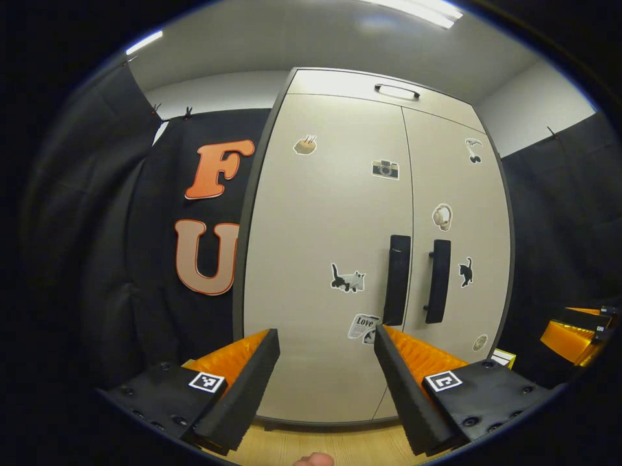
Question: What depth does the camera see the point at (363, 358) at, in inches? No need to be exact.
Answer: 11 inches

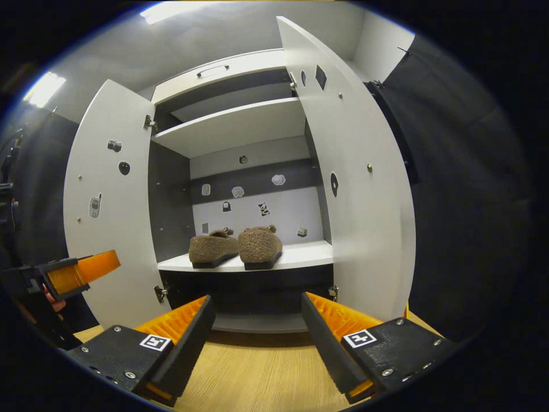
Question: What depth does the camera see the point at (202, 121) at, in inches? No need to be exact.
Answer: 17 inches

